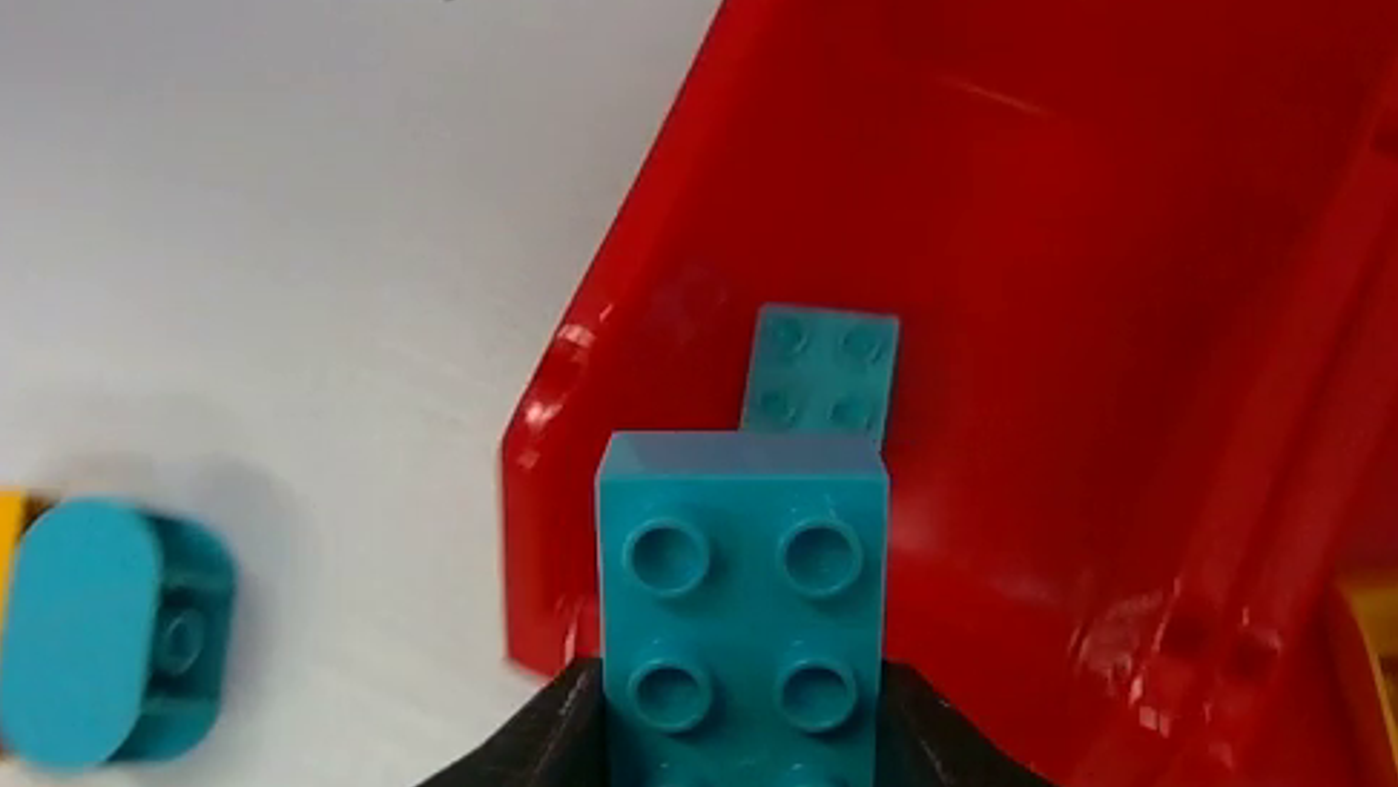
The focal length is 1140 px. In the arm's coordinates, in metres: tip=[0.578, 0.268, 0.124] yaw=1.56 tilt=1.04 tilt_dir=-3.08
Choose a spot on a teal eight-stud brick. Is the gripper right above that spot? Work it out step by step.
Teal eight-stud brick: pixel (744, 676)
Spot straight below the gripper: (739, 685)
Gap right in the picture ≈ 0.004 m
Gap up in the picture ≈ 0.000 m
Picture right, in the arm's axes = (cos(yaw), sin(yaw)) = (cos(1.56), sin(1.56)) = (0.011, 1.000)
Picture up, in the arm's axes = (-sin(yaw), cos(yaw)) = (-1.000, 0.011)
Move = gap right × picture right + gap up × picture up = 0.004 × (0.011, 1.000) + 0.000 × (-1.000, 0.011) = (0.000, 0.004) m
Goal = tip + move = (0.578, 0.268) + (0.000, 0.004) = (0.578, 0.272) m
Length of the move = √(0.000² + 0.004²) = 0.004 m
Lined up (within 0.02 m)? 0.004 < 0.02, so yes
